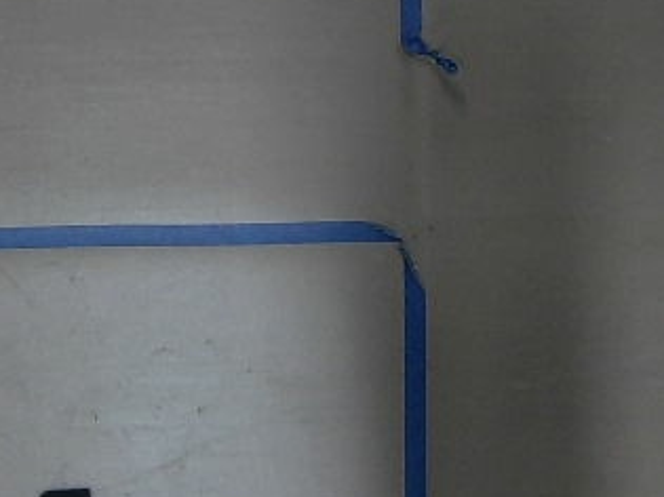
Operator: Please report the distance between the lens and the spot at pixel x=403, y=211. Answer in inches. Round it.
Robot: 18
Operator: distance camera the spot at pixel x=395, y=276
Answer in inches. Round it.
Robot: 18
Operator: Range to the spot at pixel x=565, y=108 in inches? Round it.
Robot: 17
Operator: How far does the spot at pixel x=11, y=239 lie from the point of view of this shot in inches? Round it.
Robot: 18
